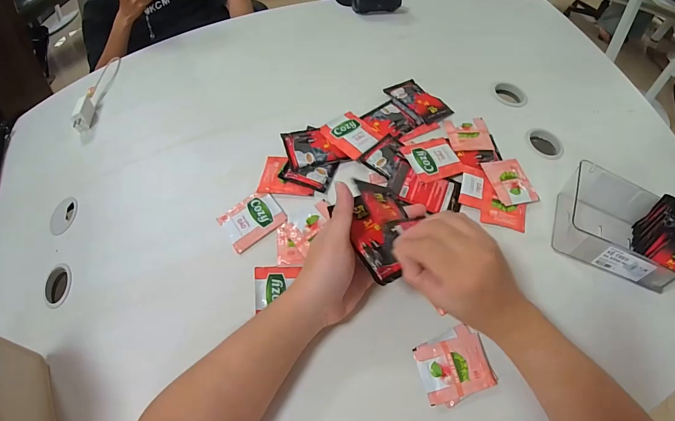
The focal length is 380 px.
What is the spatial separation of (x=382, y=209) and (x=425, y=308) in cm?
11.8

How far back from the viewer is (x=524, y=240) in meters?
0.439

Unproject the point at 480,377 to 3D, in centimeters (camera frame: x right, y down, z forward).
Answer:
(14.3, 17.4, 34.0)

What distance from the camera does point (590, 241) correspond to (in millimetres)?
410

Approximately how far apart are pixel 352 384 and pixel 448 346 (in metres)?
0.110

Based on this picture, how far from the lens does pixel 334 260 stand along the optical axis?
0.343 metres

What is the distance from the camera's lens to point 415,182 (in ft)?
1.556

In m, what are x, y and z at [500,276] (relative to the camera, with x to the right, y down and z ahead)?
(0.138, 0.055, 0.295)

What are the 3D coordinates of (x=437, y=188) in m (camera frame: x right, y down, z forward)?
(0.129, -0.029, 0.473)

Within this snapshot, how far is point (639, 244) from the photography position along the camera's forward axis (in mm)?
399

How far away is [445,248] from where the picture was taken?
11.54 inches

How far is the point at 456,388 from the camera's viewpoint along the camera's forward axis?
33.9cm

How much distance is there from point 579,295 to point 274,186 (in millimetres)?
420

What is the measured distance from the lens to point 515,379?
0.342 meters

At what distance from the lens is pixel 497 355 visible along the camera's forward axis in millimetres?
372

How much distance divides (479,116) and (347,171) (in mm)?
236
